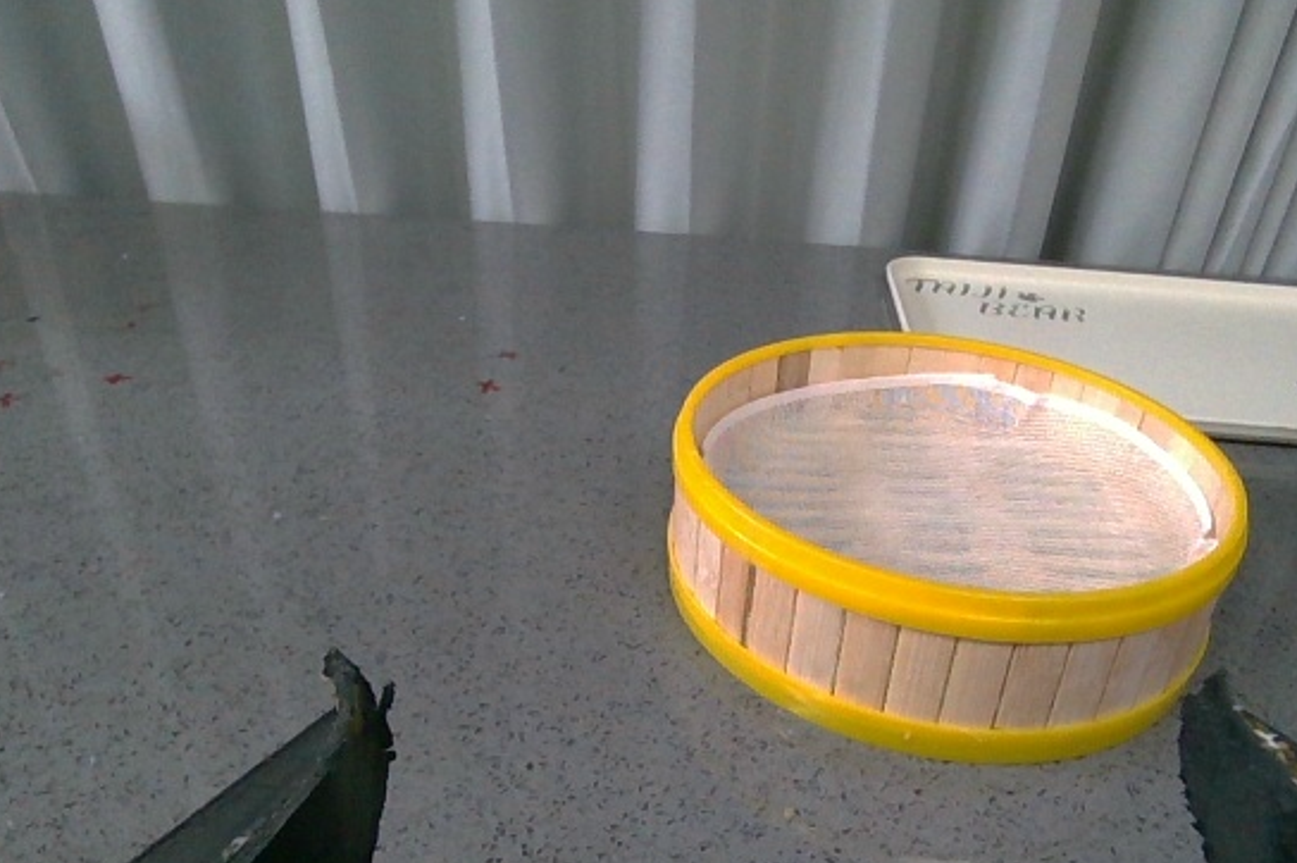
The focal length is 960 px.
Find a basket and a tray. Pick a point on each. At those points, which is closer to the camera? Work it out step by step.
Basket: at (990, 644), depth ≈ 29.0 cm
Tray: at (1260, 363), depth ≈ 64.6 cm
Depths: 29.0 < 64.6
Answer: basket
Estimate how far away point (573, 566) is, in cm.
39.9
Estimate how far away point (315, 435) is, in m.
0.486
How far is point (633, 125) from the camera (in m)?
0.782
